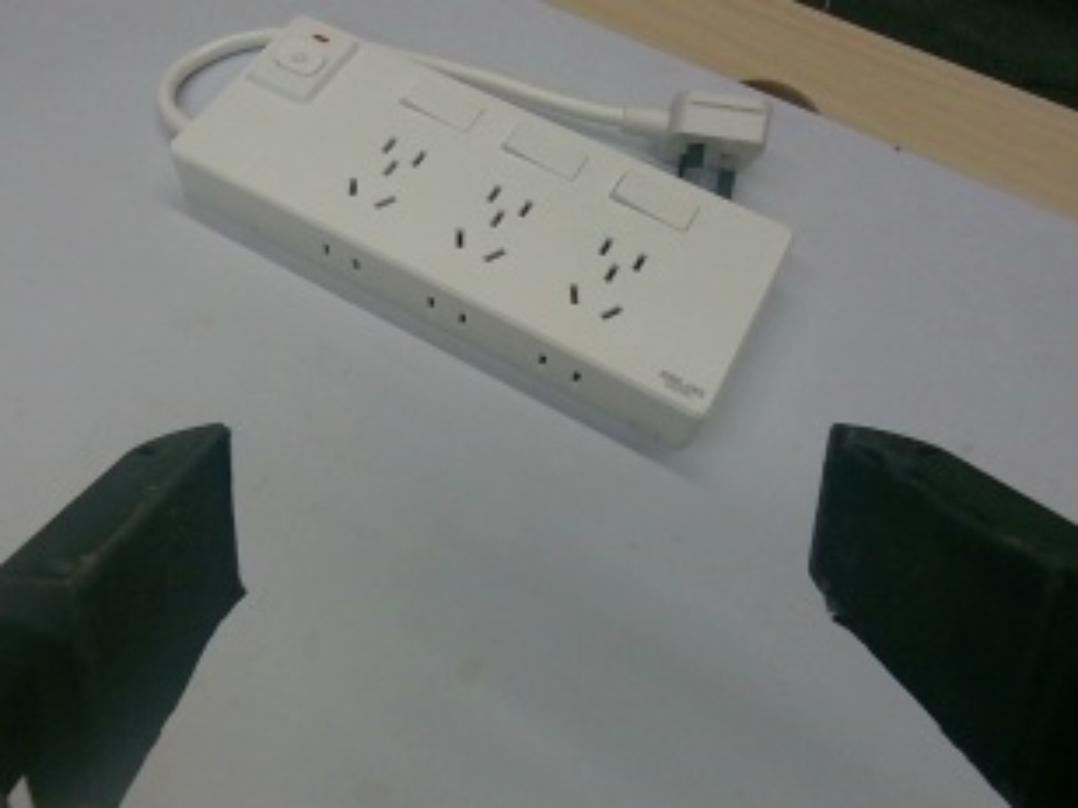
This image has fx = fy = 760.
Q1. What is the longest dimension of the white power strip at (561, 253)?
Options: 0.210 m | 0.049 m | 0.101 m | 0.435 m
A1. 0.210 m

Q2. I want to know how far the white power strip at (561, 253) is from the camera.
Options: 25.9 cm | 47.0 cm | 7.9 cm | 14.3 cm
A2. 25.9 cm

